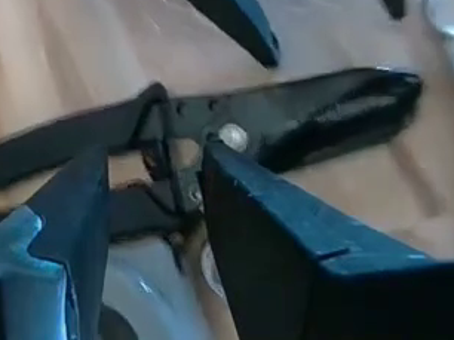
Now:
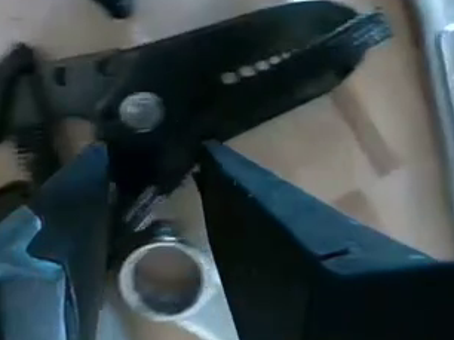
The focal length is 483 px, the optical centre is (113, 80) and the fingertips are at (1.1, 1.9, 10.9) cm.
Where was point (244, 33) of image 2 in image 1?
[317, 87]
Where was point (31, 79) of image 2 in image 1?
[161, 107]
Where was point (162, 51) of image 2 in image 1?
[253, 96]
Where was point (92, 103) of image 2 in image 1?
[201, 129]
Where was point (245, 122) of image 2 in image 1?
[310, 156]
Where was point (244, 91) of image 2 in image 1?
[311, 130]
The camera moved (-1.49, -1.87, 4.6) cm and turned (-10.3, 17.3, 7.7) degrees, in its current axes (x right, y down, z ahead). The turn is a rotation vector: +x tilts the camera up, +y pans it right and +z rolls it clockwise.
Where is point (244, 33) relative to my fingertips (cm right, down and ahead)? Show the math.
In image 1: (317, 87)
Lens distortion: small
With the camera's turn undone = (317, 87) rotated by (10.3, -17.3, -7.7) degrees = (156, -15)
Disparity in x = 156 - 244 = -88 px
Pixels from centre = 156 - 113 = 43 px
Depth = (focal length · move right - pixels from centre · move ahead) / disparity = (483 · (-1.49) - 43 · 4.6) / (-88) = (-719.67 - 197.8) / (-88) = -917.47 / (-88) = 10.4 cm
Right of the camera = (x - centre x) · depth / focal length = (244 - 113) · 10.4 / 483 = 2.8 cm
Down from the camera = (y - centre y) · depth / focal length = (33 - 80) · 10.4 / 483 = -1.0 cm
From the fingertips = (right, down, depth) - fingertips = (2.8, -1.0, 10.4) - (1.1, 1.9, 10.9) = (1.7, -2.9, -0.5) cm
Between the fingers? no
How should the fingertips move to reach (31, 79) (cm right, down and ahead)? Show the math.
In image 1: (161, 107)
Lens distortion: small
With the camera's turn undone = (161, 107) rotated by (10.3, -17.3, -7.7) degrees = (11, 22)
Disparity in y = 22 - 79 = -57 px
Pixels from centre = 22 - 80 = -58 px
Depth = (focal length · move down - pixels from centre · move ahead) / disparity = (483 · (-1.87) - (-58) · 4.6) / (-57) = (-903.21 - (-266.8)) / (-57) = -636.41 / (-57) = 11.2 cm
Right of the camera = (x - centre x) · depth / focal length = (31 - 113) · 11.2 / 483 = -1.9 cm
Down from the camera = (y - centre y) · depth / focal length = (79 - 80) · 11.2 / 483 = 0.0 cm
From the fingertips = (right, down, depth) - fingertips = (-1.9, 0.0, 11.2) - (1.1, 1.9, 10.9) = (-3.0, -1.9, 0.3) cm
Between the fingers? maybe
